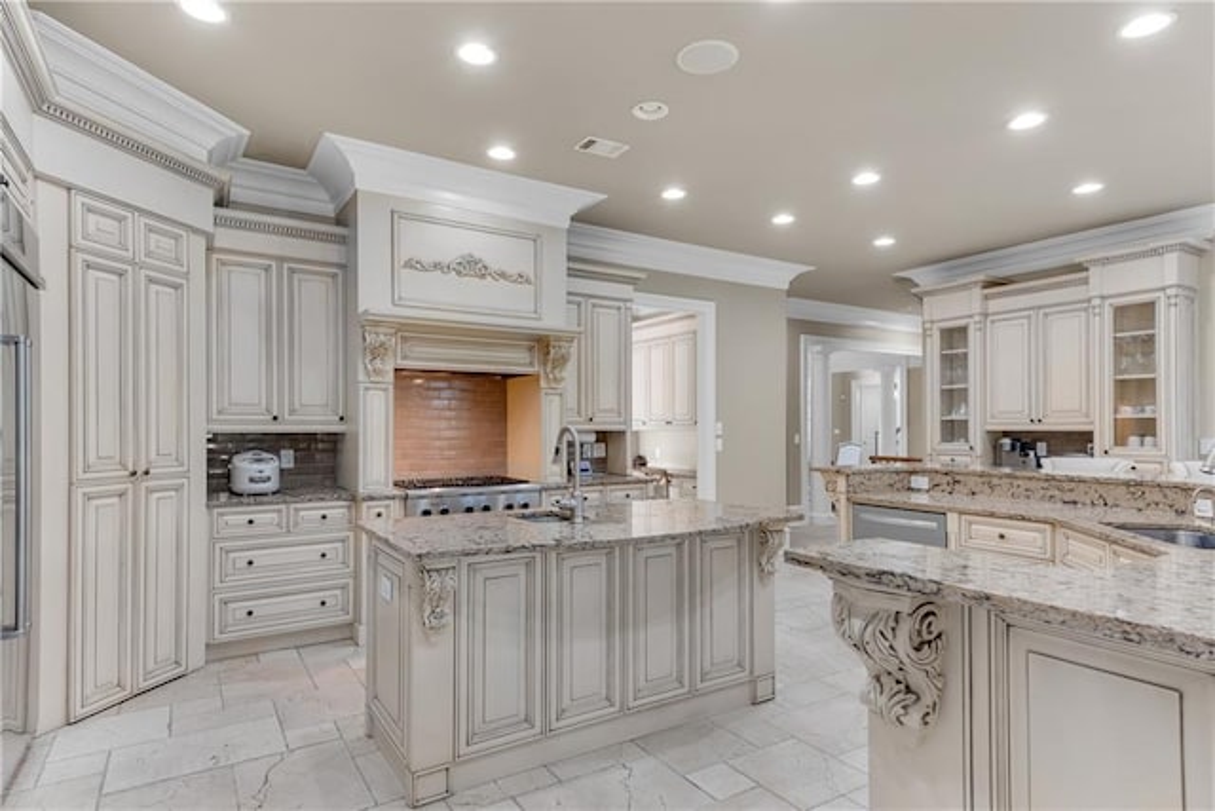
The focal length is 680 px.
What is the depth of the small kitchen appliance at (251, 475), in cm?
402.7
